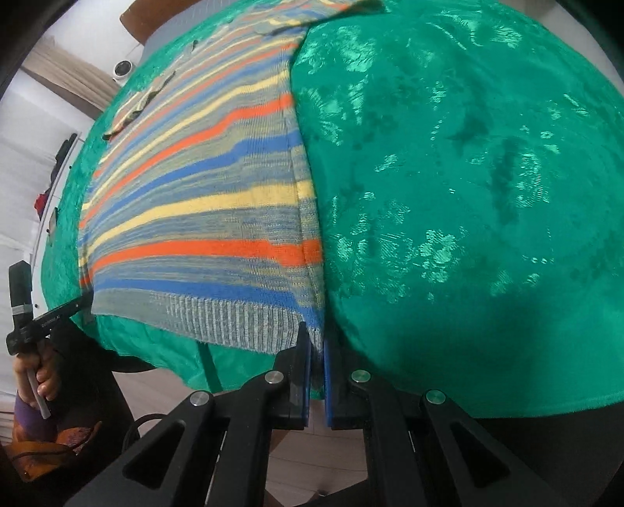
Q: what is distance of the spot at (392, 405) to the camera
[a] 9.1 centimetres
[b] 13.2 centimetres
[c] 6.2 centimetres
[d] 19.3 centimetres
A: [c] 6.2 centimetres
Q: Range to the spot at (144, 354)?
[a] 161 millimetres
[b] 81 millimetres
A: [a] 161 millimetres
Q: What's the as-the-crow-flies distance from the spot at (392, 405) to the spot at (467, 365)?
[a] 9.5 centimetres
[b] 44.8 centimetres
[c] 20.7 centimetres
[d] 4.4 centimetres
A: [d] 4.4 centimetres
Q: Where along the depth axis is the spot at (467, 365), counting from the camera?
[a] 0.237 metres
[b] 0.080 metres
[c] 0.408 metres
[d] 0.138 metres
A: [b] 0.080 metres
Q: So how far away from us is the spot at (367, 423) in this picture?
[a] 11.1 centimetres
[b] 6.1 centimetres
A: [b] 6.1 centimetres
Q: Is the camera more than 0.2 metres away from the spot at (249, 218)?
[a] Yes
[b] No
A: [b] No
